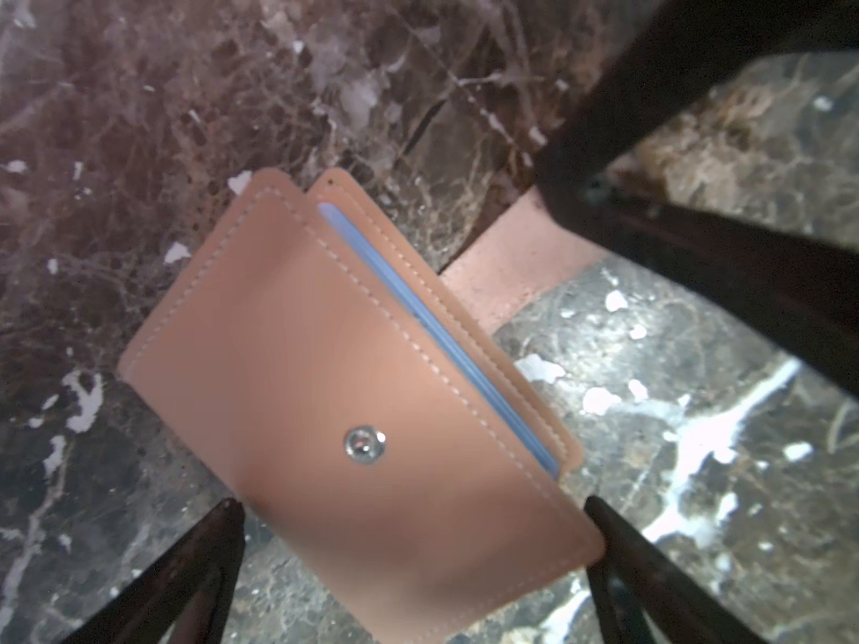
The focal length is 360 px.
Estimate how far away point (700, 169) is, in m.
0.096
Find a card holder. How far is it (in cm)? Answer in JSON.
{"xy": [279, 358], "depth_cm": 8.1}
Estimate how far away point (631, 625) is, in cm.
7.8
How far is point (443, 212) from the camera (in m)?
0.102
